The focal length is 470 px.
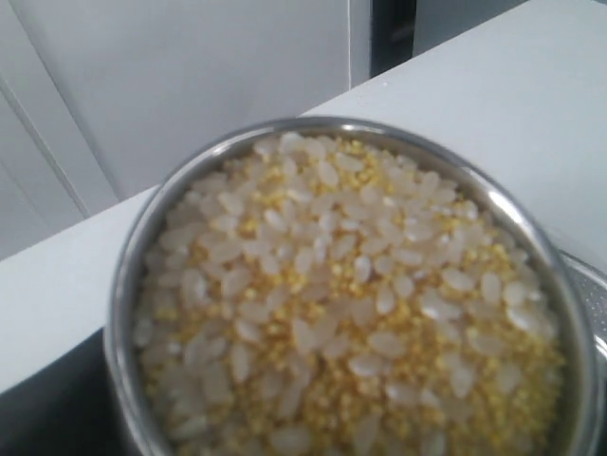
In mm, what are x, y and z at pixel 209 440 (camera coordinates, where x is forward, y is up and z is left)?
(63, -31, 12)

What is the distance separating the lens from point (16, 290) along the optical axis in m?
0.308

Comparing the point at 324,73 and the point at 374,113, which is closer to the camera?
the point at 374,113

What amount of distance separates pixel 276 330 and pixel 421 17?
33.62 inches

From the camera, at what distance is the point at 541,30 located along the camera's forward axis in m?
0.495

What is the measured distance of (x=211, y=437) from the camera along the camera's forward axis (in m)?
0.063

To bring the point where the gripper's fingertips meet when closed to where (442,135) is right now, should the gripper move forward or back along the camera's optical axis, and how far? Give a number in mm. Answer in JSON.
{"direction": "forward", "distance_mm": 264}

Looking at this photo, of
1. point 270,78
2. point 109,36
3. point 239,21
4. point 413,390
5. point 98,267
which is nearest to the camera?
point 413,390

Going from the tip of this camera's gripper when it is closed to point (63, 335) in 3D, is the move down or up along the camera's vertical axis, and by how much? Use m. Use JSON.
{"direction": "down", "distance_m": 0.045}

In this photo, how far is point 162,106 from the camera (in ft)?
2.497

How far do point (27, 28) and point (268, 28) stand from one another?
0.350m

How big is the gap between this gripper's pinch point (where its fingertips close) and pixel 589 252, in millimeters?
245

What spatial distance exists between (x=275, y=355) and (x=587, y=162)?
0.349m

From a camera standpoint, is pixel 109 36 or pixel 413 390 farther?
pixel 109 36

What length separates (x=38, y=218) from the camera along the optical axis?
2.496 ft

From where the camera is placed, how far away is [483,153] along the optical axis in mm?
364

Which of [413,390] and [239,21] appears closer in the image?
[413,390]

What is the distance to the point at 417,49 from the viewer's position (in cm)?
86.3

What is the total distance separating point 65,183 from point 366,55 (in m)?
0.572

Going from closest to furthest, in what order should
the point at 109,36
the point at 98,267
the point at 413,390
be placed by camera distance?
the point at 413,390 → the point at 98,267 → the point at 109,36

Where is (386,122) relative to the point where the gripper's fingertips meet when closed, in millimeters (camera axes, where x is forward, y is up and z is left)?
(284, 105, -71)

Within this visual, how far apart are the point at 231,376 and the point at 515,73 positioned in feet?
1.473

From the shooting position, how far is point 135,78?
0.718 metres

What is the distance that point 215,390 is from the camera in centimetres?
7.1

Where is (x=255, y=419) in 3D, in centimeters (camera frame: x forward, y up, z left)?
(6.8, -3.0, 0.7)

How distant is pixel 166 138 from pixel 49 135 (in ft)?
0.564

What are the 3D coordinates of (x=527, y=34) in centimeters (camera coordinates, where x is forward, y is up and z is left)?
(49.3, 18.0, -23.6)
